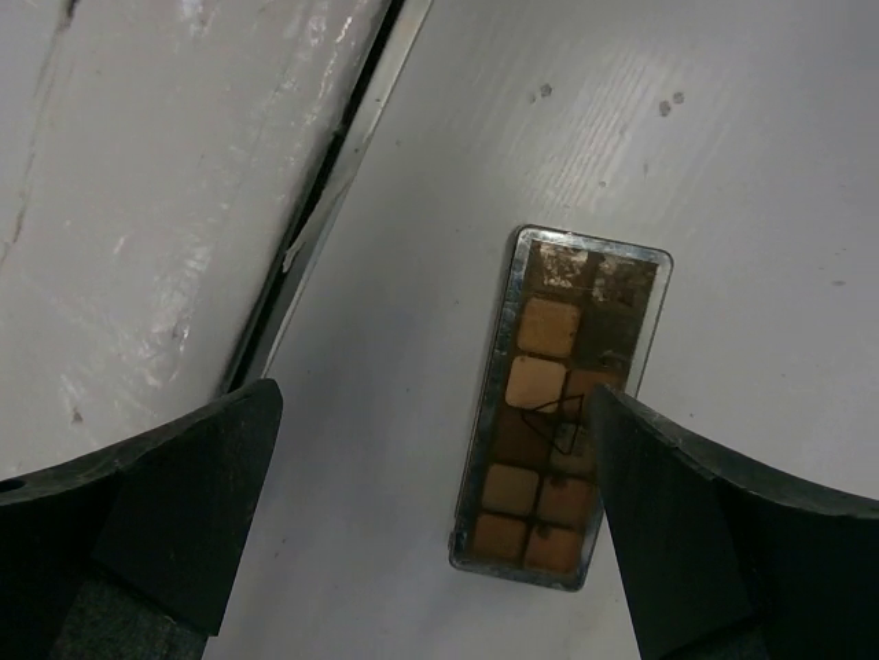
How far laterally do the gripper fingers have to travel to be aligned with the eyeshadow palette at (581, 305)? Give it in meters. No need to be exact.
right: 0.05m
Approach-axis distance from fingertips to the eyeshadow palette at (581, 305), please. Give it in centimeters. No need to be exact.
4cm
